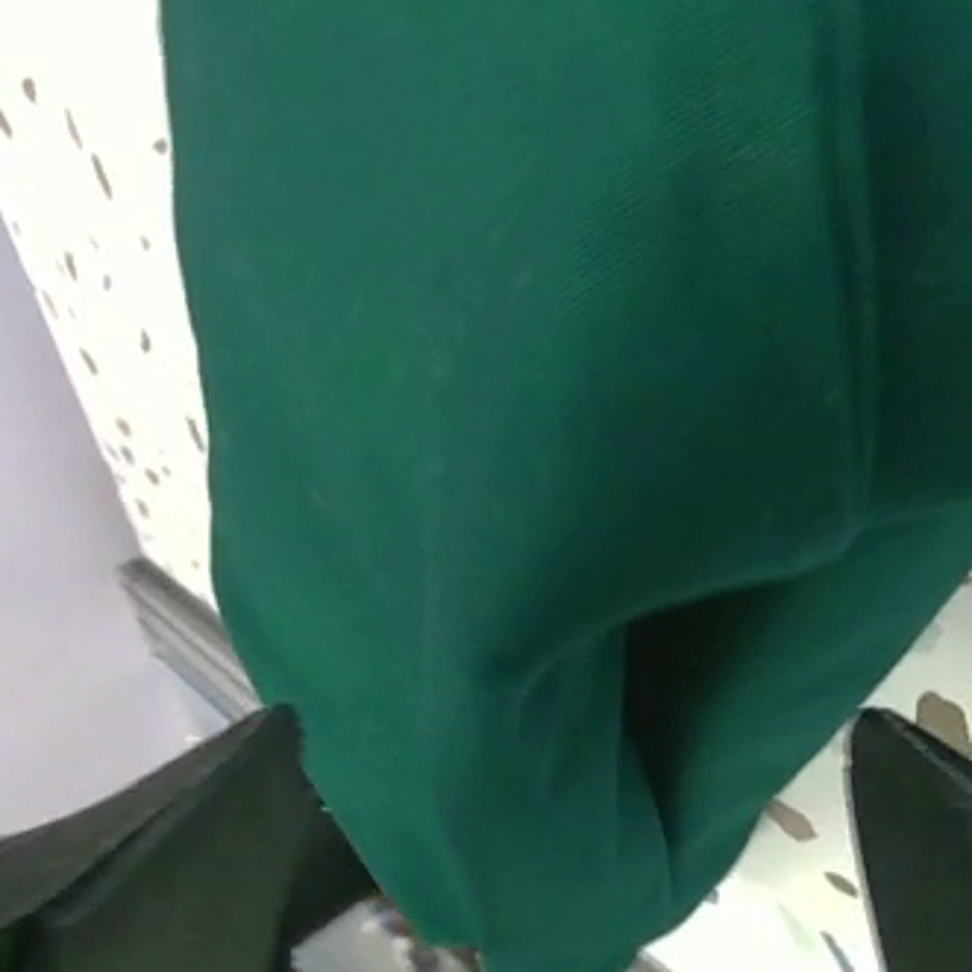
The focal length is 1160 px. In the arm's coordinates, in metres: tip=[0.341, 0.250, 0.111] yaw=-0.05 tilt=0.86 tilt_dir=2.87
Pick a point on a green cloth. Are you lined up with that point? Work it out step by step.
Green cloth: at (668, 236)
Where the gripper would land if it went straight down: (878, 534)
Error right in the picture ≈ -0.009 m
Error up in the picture ≈ 0.058 m
Picture right, in the arm's axes = (cos(yaw), sin(yaw)) = (cos(-0.05), sin(-0.05)) = (0.999, -0.050)
Picture up, in the arm's axes = (-sin(yaw), cos(yaw)) = (0.050, 0.999)
Move = error right × picture right + error up × picture up = -0.009 × (0.999, -0.050) + 0.058 × (0.050, 0.999) = (-0.006, 0.058) m
Goal = tip + move = (0.341, 0.250) + (-0.006, 0.058) = (0.335, 0.308) m
Length of the move = √((-0.006)² + 0.058²) = 0.058 m
Lined up (within 0.02 m)? 0.058 ≥ 0.02, so no
